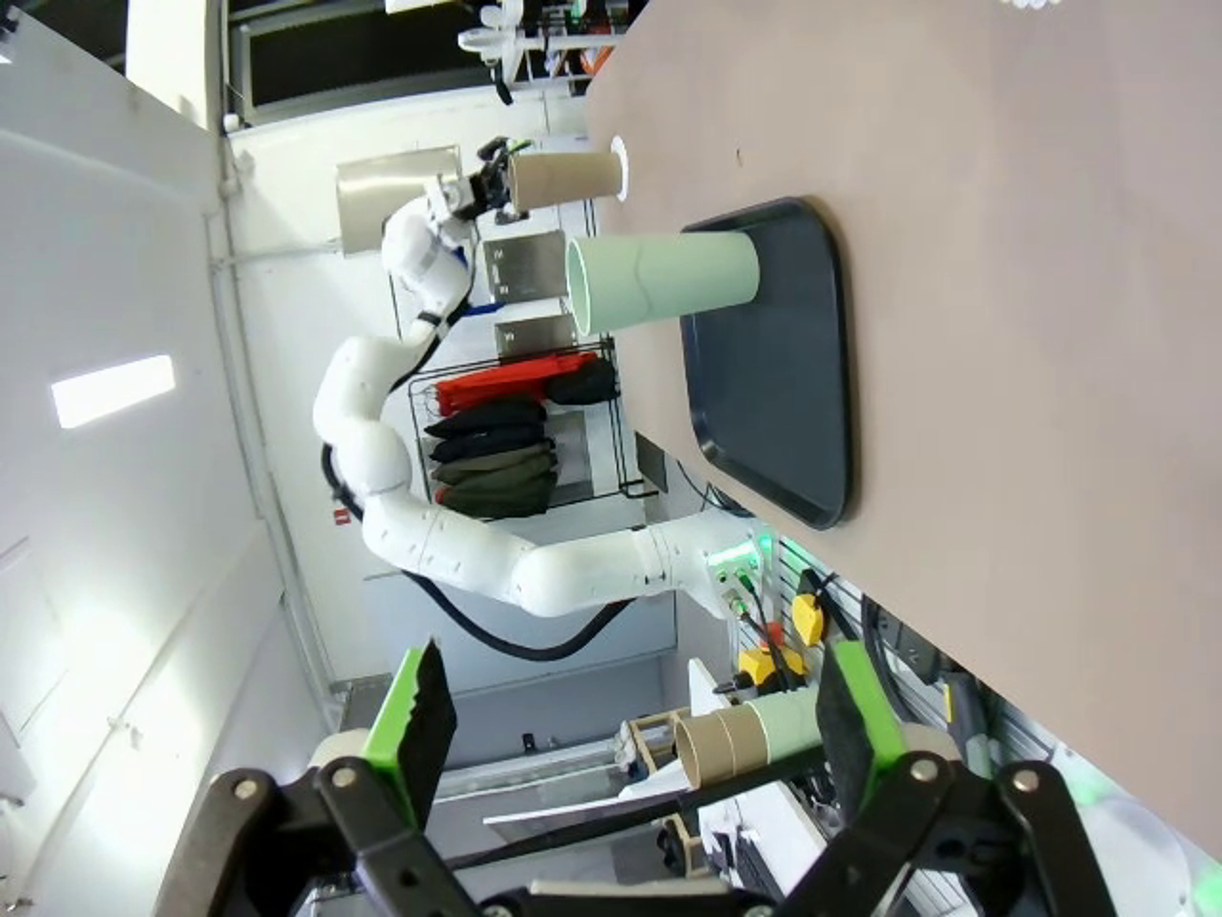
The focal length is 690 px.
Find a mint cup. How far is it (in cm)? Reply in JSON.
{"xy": [631, 281], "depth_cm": 54.5}
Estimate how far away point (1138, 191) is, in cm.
20.8
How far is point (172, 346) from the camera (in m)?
2.865
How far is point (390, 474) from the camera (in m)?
1.031
